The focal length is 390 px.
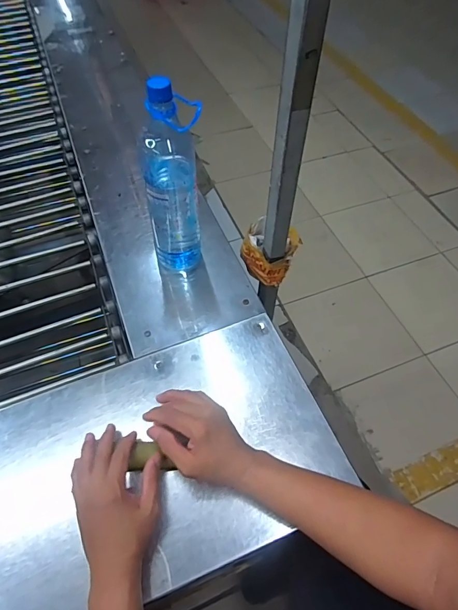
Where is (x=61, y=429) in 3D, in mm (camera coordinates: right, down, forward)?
(-233, 174, 545)

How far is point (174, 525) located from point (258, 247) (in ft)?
1.473

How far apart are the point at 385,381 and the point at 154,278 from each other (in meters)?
1.022

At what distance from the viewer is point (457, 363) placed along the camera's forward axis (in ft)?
4.899

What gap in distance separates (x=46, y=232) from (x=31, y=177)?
178 mm

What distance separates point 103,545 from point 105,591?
0.041m

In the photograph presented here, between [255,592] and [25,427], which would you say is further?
[255,592]

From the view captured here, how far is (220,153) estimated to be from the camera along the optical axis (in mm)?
2627

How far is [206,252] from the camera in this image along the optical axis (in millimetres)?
728

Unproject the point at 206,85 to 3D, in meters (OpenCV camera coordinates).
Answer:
(-0.137, -1.365, 2.427)

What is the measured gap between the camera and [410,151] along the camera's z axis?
83.22 inches

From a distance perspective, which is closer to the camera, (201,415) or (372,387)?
(201,415)

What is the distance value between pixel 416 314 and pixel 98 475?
4.764 ft

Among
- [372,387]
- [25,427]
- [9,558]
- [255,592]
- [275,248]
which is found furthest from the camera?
[372,387]

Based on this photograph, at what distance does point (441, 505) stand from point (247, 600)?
64.1 centimetres

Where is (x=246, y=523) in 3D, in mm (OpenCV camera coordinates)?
(21, 267, 478)

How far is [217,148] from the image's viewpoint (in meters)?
2.614

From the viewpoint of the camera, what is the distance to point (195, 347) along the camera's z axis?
0.611 metres

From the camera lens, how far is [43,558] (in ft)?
1.511

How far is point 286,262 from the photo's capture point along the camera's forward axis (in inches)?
27.89

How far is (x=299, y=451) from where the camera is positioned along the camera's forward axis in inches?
20.99

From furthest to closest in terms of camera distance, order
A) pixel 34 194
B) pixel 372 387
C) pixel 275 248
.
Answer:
pixel 372 387
pixel 34 194
pixel 275 248

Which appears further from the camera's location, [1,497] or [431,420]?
[431,420]
